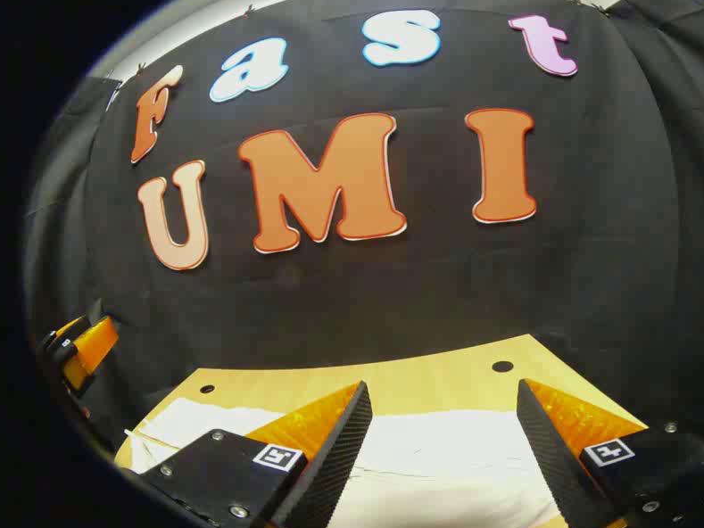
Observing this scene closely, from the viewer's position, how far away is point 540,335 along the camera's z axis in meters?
0.694

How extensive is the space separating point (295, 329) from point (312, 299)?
115 millimetres

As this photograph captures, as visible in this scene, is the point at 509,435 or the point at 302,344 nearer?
the point at 509,435

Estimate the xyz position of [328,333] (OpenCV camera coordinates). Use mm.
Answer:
(-67, 199, 722)

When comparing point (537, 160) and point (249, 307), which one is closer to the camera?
point (537, 160)

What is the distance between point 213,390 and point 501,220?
0.968 meters

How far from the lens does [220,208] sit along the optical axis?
2.094 ft

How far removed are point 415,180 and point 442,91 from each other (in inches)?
9.79

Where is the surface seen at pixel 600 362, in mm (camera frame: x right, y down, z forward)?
(746, 371, 591)

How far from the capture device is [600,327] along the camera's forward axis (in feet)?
1.934

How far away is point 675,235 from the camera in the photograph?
1.386ft

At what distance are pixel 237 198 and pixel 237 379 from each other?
0.593 m

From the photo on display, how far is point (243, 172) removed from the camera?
23.87 inches

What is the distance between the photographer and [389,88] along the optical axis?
0.517 meters

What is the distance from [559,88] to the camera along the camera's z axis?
17.84 inches

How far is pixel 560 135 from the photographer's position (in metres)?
0.500

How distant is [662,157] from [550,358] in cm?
75.0

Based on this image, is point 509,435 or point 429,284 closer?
point 509,435

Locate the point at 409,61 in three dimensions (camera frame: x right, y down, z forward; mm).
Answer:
(86, -520, 490)

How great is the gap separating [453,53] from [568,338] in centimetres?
96.2

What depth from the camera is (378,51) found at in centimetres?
48.8
